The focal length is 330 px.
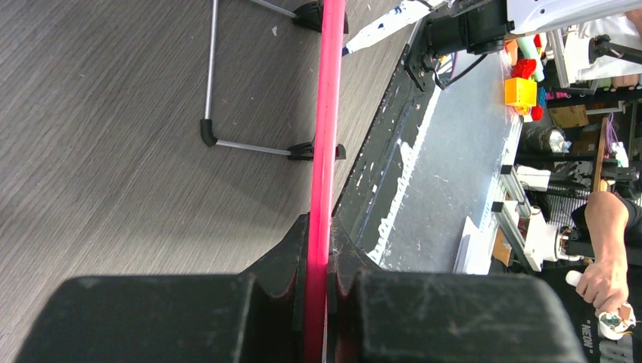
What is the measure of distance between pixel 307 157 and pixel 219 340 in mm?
362

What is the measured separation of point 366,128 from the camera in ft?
1.562

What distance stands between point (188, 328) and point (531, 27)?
0.557 m

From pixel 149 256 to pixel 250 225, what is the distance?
0.101 meters

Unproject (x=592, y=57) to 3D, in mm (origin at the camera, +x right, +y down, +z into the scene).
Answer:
(1030, -477, 1226)

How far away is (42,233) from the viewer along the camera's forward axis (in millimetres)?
228

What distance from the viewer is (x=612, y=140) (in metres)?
2.398

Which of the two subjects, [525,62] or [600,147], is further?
[600,147]

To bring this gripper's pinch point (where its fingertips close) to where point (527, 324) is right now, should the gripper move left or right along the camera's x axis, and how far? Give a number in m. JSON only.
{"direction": "right", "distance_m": 0.022}

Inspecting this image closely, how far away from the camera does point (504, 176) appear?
0.867 metres

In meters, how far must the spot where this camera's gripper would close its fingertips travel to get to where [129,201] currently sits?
0.193

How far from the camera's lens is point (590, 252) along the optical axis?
94.4cm

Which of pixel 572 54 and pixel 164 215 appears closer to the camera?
pixel 164 215

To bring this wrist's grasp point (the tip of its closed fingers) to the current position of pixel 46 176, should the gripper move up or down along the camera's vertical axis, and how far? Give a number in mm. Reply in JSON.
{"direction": "up", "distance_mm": 23}

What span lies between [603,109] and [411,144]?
16.255ft

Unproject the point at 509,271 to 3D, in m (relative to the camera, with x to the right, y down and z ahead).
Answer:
(0.649, 0.304, 1.117)

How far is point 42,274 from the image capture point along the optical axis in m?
0.229

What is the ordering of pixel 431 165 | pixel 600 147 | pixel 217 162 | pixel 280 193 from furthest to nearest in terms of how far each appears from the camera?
pixel 600 147, pixel 431 165, pixel 280 193, pixel 217 162

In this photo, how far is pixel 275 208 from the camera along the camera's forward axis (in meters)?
0.368

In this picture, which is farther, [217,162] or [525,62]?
[525,62]

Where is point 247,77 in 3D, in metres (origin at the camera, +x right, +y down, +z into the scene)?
(-0.075, -0.110, 0.337)

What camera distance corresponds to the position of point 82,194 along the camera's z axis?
0.244 metres

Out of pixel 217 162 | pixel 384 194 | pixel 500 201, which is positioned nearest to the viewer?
pixel 217 162

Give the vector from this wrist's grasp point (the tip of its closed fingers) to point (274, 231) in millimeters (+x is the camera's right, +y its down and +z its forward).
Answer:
(-49, 35, 218)

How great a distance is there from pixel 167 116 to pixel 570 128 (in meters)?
5.492

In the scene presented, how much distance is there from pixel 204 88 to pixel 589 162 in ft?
11.759

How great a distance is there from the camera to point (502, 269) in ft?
3.579
